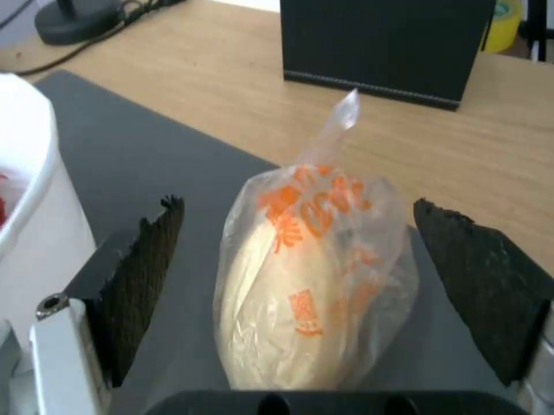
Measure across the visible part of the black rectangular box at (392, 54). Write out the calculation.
Physical size: about 20.4 cm
Edges: (283, 54), (475, 54)
Size in pixels = 475 - 283 = 192 px
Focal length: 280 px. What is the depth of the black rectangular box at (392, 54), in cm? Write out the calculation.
Distance = focal length * physical size / size in pixels = 280 * 20.4 / 192 = 29.8 cm
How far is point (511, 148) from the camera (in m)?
0.26
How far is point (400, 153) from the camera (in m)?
0.27
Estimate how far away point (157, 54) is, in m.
0.42
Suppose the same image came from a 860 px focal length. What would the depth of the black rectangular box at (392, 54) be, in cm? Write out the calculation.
Distance = focal length * physical size / size in pixels = 860 * 20.4 / 192 = 91.4 cm
